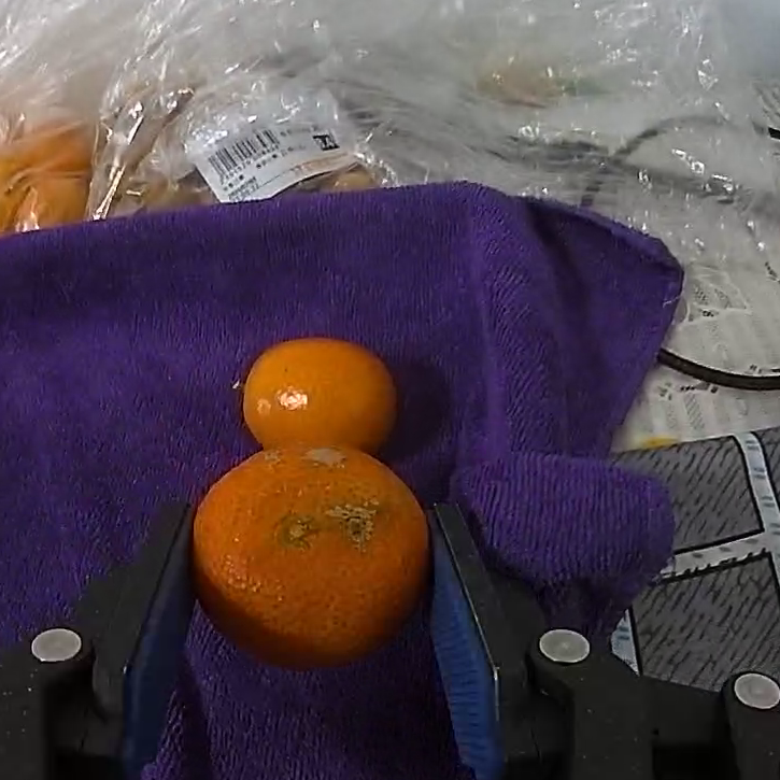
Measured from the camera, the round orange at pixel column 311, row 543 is 3.8 inches away.
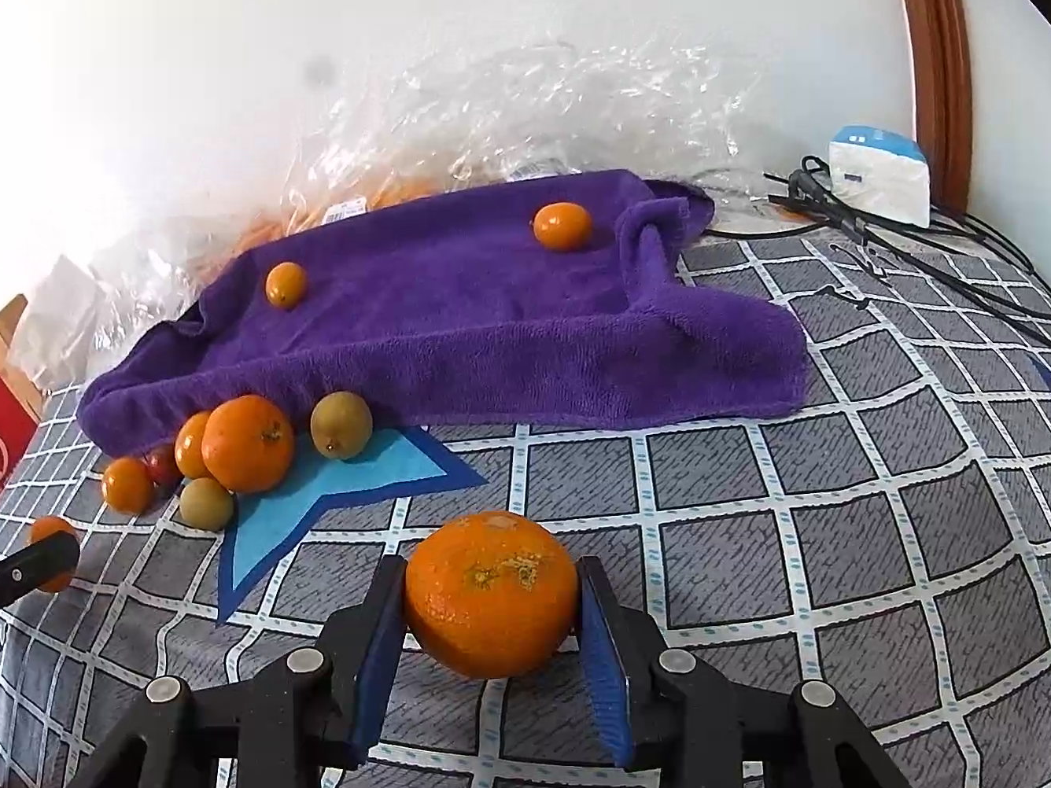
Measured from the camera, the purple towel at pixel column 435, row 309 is 10.2 inches away.
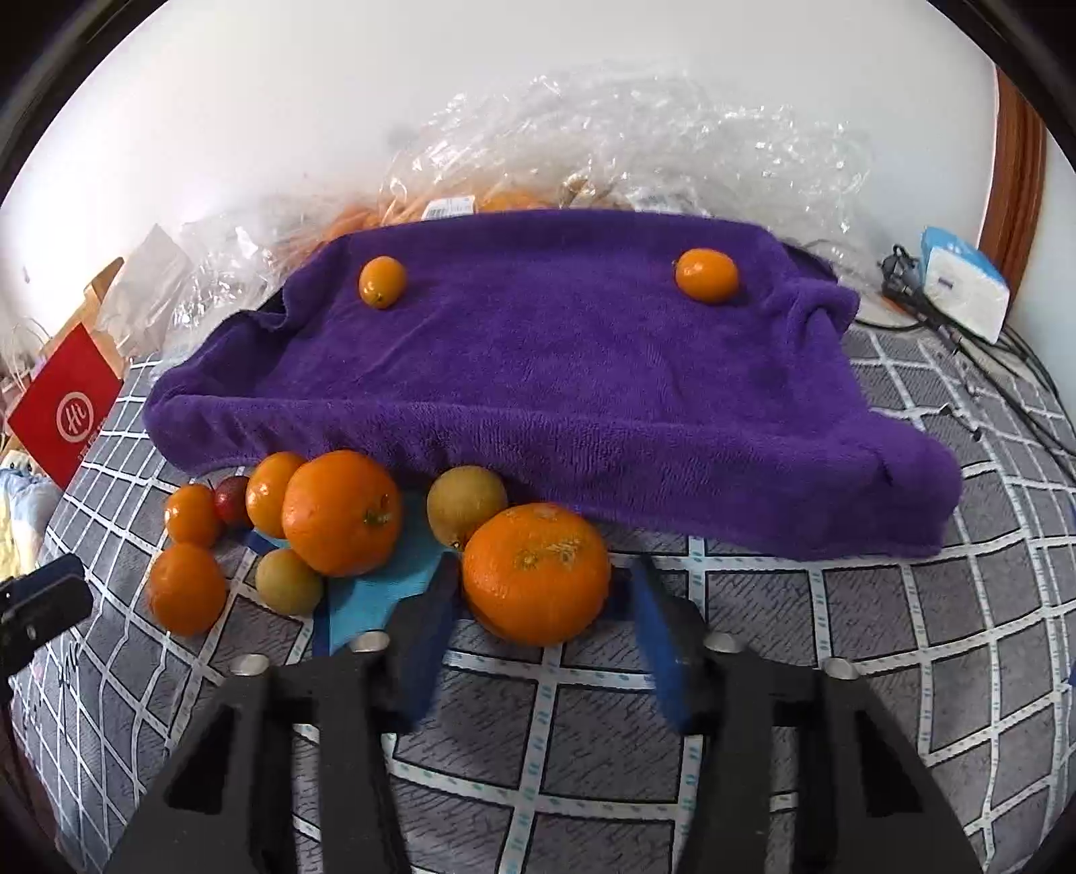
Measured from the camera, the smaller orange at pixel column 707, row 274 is 7.7 inches away.
